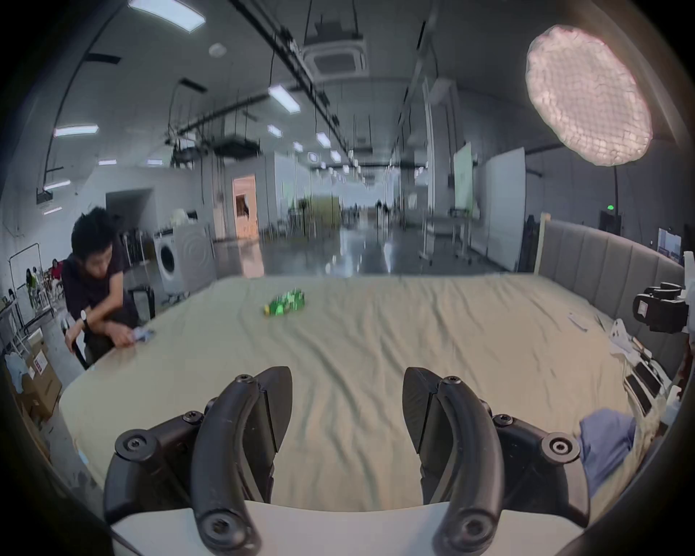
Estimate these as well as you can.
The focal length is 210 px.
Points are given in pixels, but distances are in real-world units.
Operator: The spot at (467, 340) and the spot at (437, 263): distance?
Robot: 2.78m
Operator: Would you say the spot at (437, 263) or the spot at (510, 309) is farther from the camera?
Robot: the spot at (437, 263)
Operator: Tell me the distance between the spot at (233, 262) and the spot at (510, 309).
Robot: 4.28m
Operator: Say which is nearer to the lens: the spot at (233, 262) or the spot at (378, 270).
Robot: the spot at (378, 270)
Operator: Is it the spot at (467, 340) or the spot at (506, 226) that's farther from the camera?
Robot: the spot at (506, 226)
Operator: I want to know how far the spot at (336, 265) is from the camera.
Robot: 3.19m
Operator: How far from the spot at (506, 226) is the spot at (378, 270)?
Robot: 2.11m
